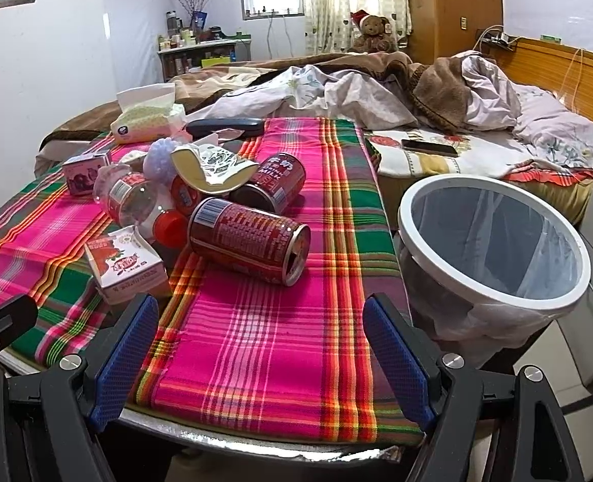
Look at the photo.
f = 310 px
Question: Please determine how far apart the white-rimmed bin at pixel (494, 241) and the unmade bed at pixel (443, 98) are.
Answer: about 0.707 m

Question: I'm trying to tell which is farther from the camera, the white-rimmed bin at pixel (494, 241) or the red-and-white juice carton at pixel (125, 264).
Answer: the white-rimmed bin

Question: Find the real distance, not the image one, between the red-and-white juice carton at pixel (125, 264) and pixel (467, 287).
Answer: about 0.257 m

